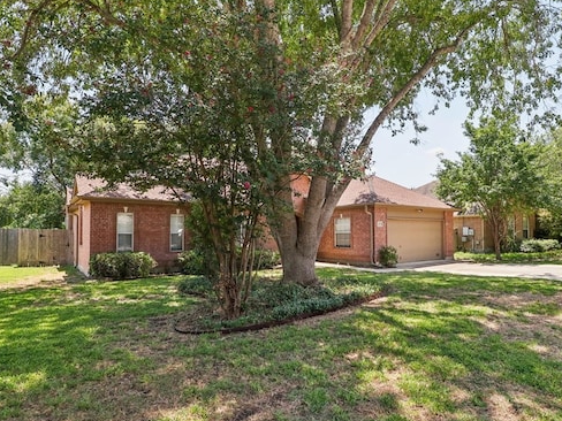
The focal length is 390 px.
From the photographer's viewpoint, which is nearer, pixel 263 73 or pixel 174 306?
pixel 263 73

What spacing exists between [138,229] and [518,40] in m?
14.1

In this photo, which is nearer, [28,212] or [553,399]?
[553,399]

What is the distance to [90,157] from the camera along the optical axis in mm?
5871

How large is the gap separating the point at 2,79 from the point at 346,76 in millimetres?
5620

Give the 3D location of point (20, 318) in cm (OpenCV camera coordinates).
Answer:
(-471, 197, 745)

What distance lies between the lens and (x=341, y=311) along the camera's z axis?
23.8 ft

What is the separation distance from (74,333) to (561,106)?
1327cm

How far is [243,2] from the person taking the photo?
8207 mm

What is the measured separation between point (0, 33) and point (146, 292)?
21.2 ft

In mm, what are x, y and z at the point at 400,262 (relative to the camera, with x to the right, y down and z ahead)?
(5488, 2413, 17375)

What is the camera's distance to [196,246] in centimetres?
696

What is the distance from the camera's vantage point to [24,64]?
8.69m

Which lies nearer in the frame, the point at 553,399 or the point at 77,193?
the point at 553,399

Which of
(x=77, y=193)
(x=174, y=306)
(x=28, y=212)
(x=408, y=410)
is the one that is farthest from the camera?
(x=28, y=212)

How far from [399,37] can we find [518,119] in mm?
4781

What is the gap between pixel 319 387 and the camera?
3.76 meters

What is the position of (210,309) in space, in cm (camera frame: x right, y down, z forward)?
(-130, 185, 729)

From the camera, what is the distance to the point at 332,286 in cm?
920

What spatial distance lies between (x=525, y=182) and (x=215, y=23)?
1595 cm

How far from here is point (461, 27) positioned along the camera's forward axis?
9.98 m

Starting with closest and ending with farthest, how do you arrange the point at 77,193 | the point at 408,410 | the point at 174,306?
the point at 408,410 → the point at 174,306 → the point at 77,193

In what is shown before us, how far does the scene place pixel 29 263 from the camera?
1865 cm
